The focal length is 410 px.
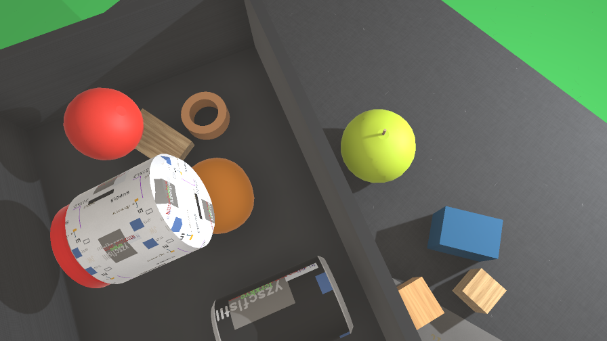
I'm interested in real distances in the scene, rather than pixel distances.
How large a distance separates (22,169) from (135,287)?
0.564 feet

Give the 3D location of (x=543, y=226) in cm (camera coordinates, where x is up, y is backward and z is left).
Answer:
(-5.9, -42.9, -25.2)

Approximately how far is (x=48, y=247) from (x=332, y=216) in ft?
0.96

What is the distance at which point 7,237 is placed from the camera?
1.188ft

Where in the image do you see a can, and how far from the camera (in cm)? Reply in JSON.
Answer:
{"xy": [284, 308], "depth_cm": 33.8}

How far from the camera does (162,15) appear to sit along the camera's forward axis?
15.32 inches

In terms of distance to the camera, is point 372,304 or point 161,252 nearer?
point 161,252

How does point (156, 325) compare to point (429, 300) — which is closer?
point (429, 300)

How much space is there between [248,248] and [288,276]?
0.08m

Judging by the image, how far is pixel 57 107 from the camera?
0.45 metres

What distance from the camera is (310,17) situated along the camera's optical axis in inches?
19.92

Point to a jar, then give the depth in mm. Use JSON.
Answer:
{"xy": [133, 223], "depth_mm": 290}

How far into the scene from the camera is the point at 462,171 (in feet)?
1.47

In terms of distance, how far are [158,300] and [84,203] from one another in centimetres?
15.1

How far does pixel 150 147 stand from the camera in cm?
43.0

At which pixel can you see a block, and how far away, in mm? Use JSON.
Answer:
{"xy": [465, 234], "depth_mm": 385}

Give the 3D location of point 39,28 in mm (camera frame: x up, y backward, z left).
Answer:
(440, -1265, 818)

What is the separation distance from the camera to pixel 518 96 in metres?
0.47

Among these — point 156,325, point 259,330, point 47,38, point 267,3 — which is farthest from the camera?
point 267,3

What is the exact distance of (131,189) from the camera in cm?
29.5
